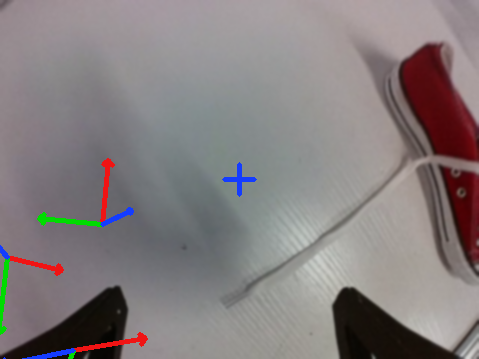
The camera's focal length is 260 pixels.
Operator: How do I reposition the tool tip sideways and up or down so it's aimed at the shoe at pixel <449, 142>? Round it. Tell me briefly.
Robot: That's 0.17 m right and 0.05 m up.
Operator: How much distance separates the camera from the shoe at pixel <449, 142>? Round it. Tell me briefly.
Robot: Approximately 0.15 m.
